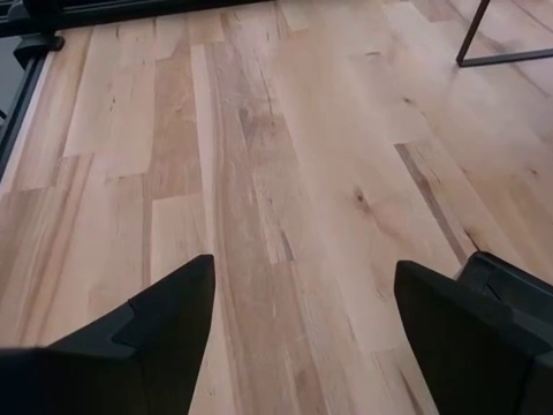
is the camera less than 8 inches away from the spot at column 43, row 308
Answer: No.
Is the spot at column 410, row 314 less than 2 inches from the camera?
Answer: No.
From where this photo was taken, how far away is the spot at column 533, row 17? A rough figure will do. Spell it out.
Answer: Nineteen inches.
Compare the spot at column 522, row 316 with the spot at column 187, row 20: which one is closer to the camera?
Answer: The spot at column 522, row 316.
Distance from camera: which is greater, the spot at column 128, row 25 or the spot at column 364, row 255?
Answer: The spot at column 128, row 25.
